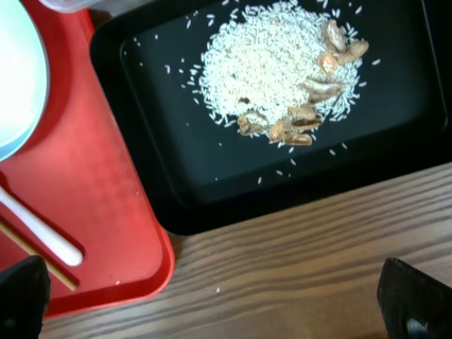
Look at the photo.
Query: In a straight line, how far is the black tray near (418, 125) from the fingertips in inches?
Result: 10.4
